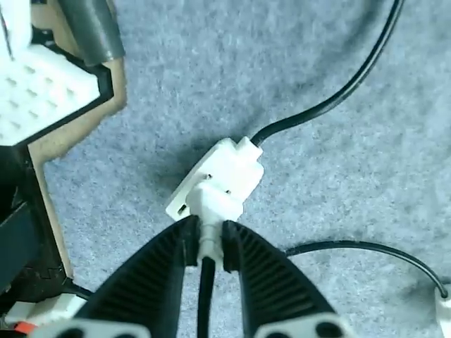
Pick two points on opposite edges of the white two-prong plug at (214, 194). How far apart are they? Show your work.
Real span ≈ 3.1 cm
Opposite edges: (183, 180), (242, 207)
Apparent span = √((242 - 183)² + (207 - 180)²) = 65 px
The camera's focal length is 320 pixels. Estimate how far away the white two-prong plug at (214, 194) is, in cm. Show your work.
Depth = focal length × real span / apparent span = 320 × 3.1 / 65 = 15.3 cm
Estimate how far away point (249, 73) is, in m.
0.144
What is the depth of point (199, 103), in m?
0.151
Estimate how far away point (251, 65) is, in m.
0.142
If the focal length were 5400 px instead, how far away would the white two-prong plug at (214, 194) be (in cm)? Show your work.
Depth = focal length × real span / apparent span = 5400 × 3.1 / 65 = 257.5 cm
